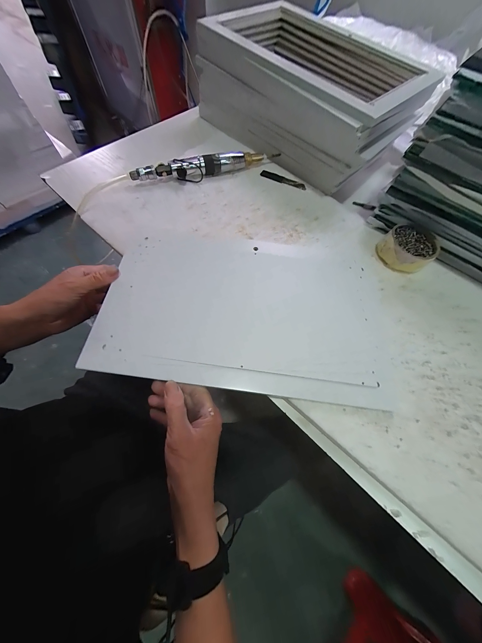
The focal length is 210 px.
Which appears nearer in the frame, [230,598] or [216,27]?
[216,27]

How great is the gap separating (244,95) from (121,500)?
860mm

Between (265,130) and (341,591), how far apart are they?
156.6 centimetres

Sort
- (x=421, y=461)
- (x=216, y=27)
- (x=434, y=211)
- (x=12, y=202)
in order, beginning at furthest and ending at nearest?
(x=12, y=202) → (x=216, y=27) → (x=434, y=211) → (x=421, y=461)

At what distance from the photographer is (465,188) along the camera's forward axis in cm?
32.9

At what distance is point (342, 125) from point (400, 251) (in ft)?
0.777

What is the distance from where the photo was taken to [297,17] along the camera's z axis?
1.606 feet

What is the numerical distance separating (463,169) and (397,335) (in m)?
0.262

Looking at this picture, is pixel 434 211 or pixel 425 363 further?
pixel 434 211

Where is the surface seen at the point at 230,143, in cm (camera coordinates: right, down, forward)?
(-2.5, -42.6, 51.4)

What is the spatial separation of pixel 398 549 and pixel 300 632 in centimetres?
49.1

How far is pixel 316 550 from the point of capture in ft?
3.065

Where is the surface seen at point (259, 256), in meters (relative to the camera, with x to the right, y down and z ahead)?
(0.032, -0.112, 0.371)

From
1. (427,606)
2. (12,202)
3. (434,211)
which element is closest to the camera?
(434,211)

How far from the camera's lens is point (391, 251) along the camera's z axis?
0.376m

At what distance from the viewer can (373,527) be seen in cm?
96.6

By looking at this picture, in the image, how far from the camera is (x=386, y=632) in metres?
0.745

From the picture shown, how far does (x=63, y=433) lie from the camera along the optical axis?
421 millimetres

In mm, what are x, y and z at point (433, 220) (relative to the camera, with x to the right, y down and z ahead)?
(335, -176, 374)

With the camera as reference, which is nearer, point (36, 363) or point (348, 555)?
point (348, 555)

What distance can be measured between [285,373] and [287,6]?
2.586 feet

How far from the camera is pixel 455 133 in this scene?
0.298 meters

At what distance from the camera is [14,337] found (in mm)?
301
